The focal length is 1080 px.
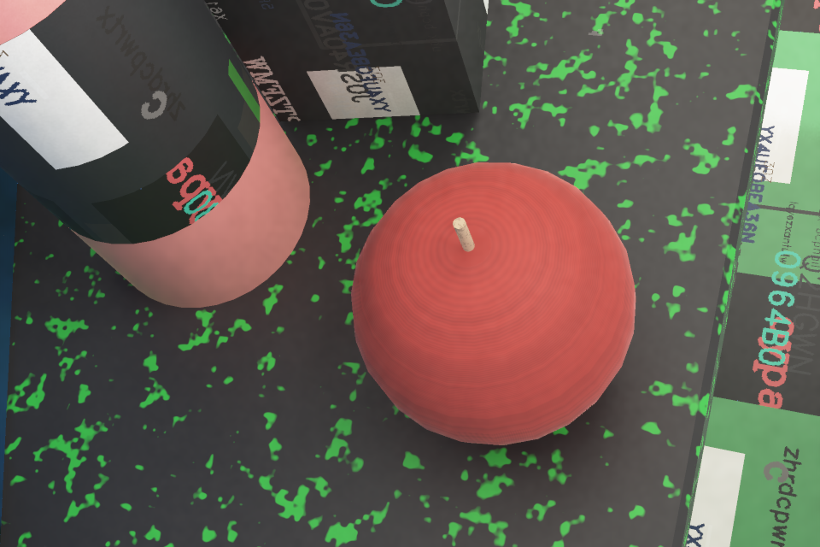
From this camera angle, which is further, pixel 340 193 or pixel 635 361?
pixel 340 193

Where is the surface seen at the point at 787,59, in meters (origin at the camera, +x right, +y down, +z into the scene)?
(0.360, -0.204, 1.034)

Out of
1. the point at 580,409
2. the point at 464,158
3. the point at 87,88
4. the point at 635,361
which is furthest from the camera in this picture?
the point at 464,158

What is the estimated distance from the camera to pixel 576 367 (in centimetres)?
22.1

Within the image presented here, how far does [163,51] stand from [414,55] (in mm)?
79

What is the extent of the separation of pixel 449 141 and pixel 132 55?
10.9cm

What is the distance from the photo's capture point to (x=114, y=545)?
0.899 ft

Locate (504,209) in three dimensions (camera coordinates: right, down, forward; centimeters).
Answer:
(1.9, -1.3, 22.3)

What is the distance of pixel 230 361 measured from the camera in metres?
0.29

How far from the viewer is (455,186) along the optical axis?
9.06 inches

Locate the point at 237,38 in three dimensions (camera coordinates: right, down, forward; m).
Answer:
(-0.045, -0.061, 0.281)

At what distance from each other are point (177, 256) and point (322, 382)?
0.05 metres

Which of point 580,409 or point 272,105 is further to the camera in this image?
point 272,105

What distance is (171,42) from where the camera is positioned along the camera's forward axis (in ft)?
0.73

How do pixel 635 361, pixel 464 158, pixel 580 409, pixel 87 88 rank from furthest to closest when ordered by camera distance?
pixel 464 158
pixel 635 361
pixel 580 409
pixel 87 88

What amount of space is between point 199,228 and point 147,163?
3.0 cm

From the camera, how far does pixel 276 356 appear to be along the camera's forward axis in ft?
0.94

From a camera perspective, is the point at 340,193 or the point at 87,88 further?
the point at 340,193

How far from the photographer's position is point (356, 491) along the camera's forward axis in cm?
26.5

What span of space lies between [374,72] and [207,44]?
61 mm

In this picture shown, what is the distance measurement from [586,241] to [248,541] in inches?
4.47

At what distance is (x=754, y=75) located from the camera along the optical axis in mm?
288

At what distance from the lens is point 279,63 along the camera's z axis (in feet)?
0.95
